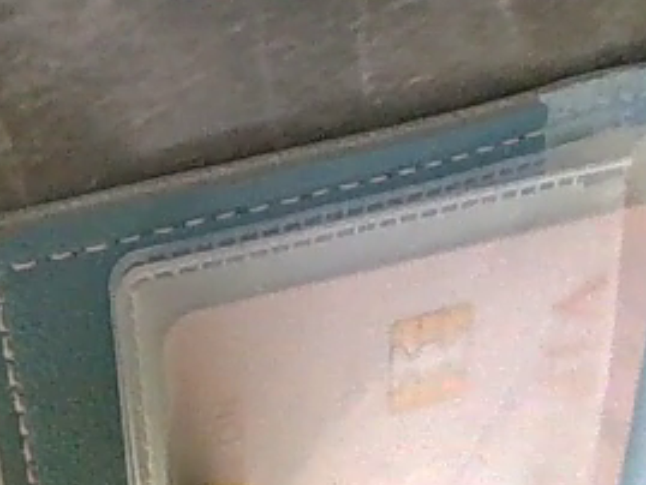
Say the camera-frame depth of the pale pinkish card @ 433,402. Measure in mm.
~107 millimeters

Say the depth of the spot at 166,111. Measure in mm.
~79 millimeters

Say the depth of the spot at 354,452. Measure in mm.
~103 millimeters

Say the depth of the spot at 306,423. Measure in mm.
~99 millimeters

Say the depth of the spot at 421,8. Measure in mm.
~88 millimeters

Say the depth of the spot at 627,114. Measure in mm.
~108 millimeters

